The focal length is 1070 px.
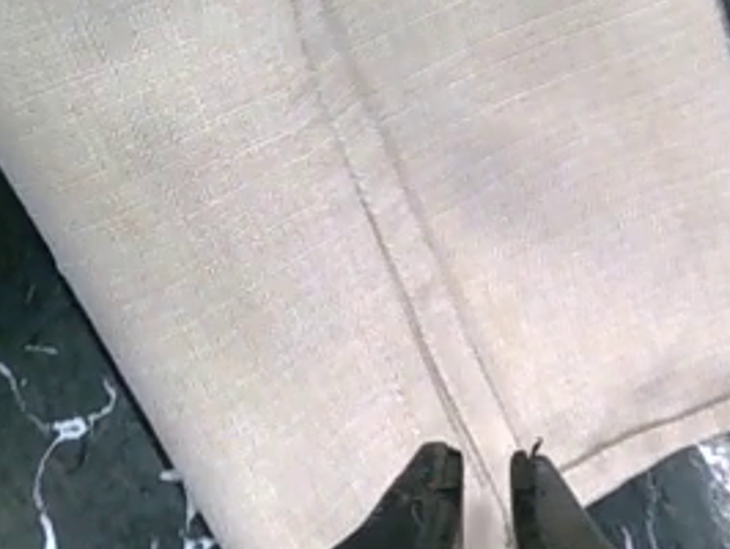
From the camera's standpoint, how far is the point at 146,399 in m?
0.241

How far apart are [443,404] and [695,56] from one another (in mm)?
111

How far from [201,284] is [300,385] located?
35 mm

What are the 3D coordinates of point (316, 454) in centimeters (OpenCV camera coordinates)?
(-1.1, 4.4, 26.1)

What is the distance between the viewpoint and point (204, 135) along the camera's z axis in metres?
0.236

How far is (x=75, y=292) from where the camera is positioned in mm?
232

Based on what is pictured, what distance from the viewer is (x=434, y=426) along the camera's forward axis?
27.4cm

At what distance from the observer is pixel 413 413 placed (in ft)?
0.889

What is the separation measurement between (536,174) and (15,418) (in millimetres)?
133

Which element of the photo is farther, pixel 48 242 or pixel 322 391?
pixel 322 391

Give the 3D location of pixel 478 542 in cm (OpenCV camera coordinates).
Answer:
(3.0, 7.1, 28.0)

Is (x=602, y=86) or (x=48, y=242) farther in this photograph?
(x=602, y=86)

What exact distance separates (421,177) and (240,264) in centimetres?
4.8

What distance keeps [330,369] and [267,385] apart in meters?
0.016

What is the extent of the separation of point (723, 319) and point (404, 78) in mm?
115

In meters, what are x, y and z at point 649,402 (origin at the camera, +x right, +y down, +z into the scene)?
(0.080, 0.036, 0.294)

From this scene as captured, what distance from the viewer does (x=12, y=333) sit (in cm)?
23.7

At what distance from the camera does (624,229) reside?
27.8 cm

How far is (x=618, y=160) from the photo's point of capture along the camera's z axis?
27.3 centimetres

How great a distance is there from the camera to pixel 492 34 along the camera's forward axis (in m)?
0.255
